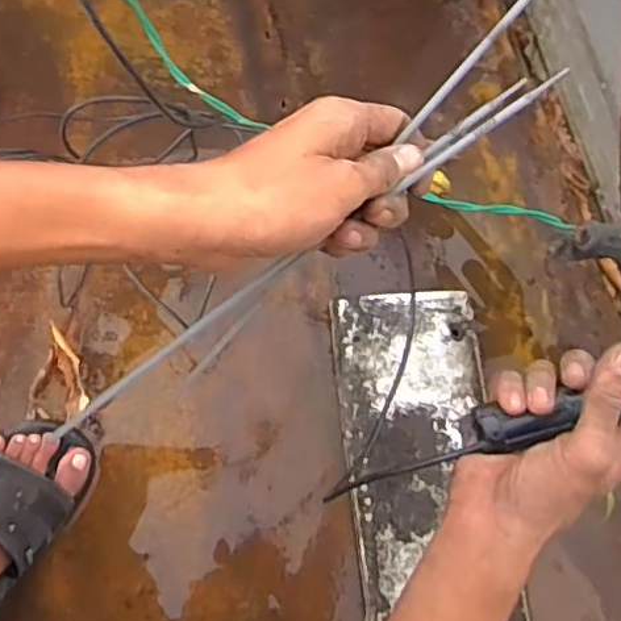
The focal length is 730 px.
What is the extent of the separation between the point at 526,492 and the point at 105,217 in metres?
0.260

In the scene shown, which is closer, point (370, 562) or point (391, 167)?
point (391, 167)

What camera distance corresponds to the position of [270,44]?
906mm

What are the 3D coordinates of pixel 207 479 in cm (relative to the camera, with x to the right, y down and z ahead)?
(-10.4, 16.8, 73.8)

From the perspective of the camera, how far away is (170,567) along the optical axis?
0.708m

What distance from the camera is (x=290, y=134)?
0.310m

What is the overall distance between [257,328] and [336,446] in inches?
5.78

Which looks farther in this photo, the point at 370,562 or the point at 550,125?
the point at 550,125

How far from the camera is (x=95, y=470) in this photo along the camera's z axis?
0.721 m

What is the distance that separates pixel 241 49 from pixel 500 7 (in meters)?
0.344

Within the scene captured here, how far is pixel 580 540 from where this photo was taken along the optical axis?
732 millimetres

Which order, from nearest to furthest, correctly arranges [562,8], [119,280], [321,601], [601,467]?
[601,467], [321,601], [119,280], [562,8]

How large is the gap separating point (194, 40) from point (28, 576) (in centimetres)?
63.9

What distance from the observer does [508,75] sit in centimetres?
91.7

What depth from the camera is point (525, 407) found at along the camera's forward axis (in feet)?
1.408

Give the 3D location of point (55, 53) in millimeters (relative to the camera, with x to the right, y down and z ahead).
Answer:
(-320, -323, 881)

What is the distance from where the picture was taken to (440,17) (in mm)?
945

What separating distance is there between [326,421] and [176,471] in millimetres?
160

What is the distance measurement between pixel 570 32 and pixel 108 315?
63.0cm

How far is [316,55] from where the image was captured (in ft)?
2.967

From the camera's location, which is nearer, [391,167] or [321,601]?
[391,167]

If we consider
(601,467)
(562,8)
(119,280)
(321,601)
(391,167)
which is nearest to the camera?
(391,167)

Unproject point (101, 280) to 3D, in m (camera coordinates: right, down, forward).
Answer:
(-0.225, -0.032, 0.772)
